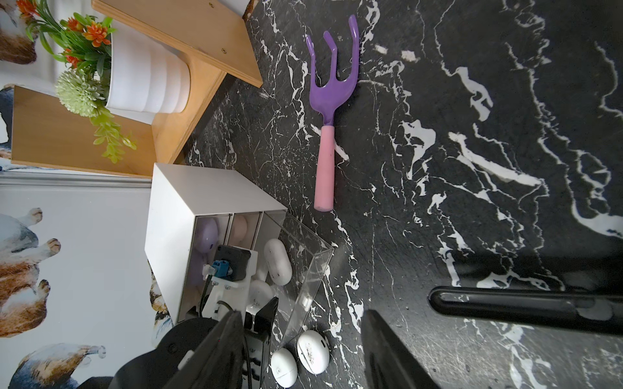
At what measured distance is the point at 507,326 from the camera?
0.181 m

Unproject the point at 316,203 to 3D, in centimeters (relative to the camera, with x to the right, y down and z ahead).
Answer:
(1.9, 0.9, 28.6)

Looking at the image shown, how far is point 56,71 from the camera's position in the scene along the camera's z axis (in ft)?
1.435

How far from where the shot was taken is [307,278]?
0.304 meters

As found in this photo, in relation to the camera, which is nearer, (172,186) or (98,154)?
(172,186)

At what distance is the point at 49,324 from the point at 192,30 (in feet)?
2.618

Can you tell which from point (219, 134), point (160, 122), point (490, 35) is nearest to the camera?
point (490, 35)

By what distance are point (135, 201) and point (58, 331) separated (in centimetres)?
40.3

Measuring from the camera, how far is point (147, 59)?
35.6 centimetres

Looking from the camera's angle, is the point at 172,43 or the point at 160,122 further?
the point at 160,122

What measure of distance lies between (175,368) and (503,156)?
0.978 ft

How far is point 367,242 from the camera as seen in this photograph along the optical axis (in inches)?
10.30

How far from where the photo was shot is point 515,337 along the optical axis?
0.583 feet

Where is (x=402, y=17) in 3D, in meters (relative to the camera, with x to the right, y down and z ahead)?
(0.108, -0.180, 0.233)

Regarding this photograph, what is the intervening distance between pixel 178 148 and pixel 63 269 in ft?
1.779

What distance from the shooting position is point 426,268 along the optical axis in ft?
0.721

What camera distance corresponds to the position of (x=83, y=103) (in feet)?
1.135

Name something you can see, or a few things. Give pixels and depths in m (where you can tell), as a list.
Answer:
- lilac case (207, 236): 0.283 m
- pulled-out bottom clear tray (310, 269)
